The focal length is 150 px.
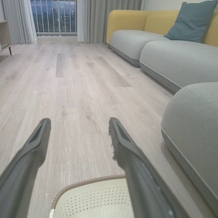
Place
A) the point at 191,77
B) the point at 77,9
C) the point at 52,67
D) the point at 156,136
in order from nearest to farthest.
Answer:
the point at 156,136
the point at 191,77
the point at 52,67
the point at 77,9

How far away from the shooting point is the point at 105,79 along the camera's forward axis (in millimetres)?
1561

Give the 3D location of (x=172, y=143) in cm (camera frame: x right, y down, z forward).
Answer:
(26.3, 14.6, 67.6)

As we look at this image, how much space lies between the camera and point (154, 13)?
2.518 meters

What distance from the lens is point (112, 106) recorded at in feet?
3.664

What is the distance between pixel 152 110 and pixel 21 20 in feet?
10.809

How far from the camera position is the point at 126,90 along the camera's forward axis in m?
1.364

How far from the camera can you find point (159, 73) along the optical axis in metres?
1.490

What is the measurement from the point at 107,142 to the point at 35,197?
1.351 feet

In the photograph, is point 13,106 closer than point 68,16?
Yes

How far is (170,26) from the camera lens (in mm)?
2141

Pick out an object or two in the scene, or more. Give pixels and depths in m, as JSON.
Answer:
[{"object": "blue pillow", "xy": [190, 21], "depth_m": 1.685}, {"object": "basket", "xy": [91, 198], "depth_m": 0.470}]

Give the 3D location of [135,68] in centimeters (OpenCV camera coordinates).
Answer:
(32.0, -51.6, 195.3)

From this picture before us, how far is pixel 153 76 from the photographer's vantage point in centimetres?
160.4

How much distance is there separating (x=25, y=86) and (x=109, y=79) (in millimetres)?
834

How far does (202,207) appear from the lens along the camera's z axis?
0.574 metres

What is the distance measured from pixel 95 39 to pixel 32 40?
1482 millimetres

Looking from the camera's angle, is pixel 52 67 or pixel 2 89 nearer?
pixel 2 89
